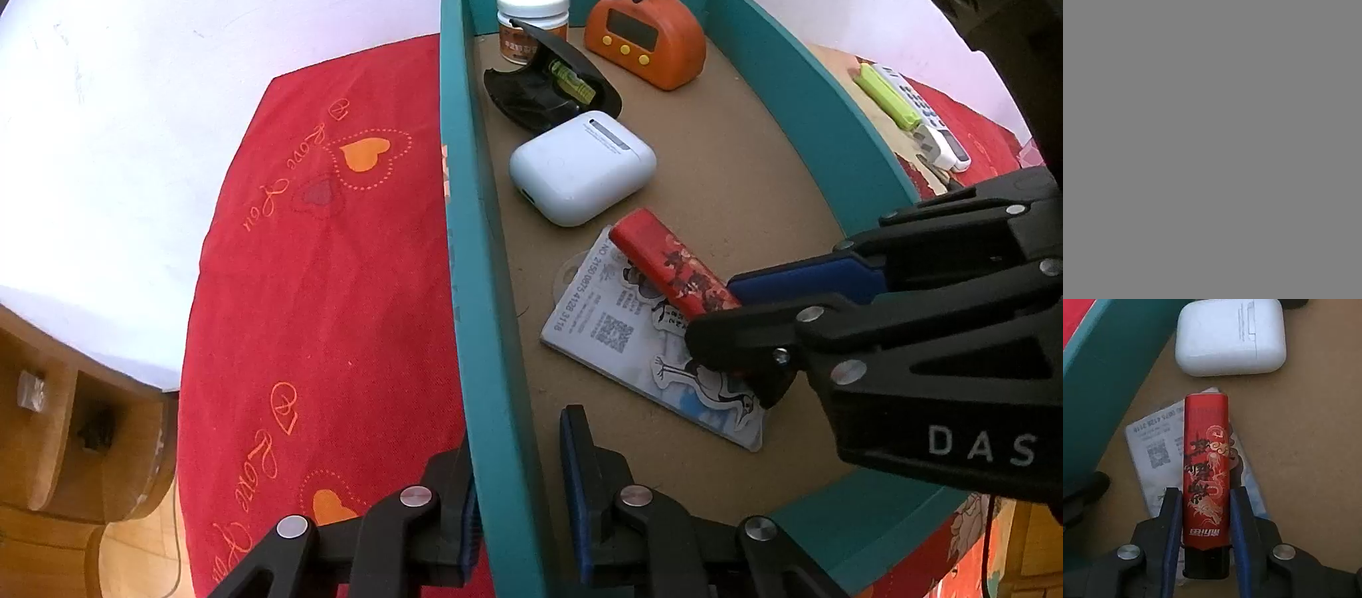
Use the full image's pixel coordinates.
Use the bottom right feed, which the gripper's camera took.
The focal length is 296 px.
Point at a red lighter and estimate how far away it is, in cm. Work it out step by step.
Pixel: (1205, 467)
Opposite edges: (1183, 486), (1228, 486)
Apparent size = 1228 - 1183 = 45 px
True size ≈ 1.7 cm
Distance = focal length · true size / apparent size = 296 · 1.7 / 45 = 11.2 cm
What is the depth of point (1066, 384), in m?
0.119
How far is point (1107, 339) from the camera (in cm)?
12.8
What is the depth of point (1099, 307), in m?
0.120
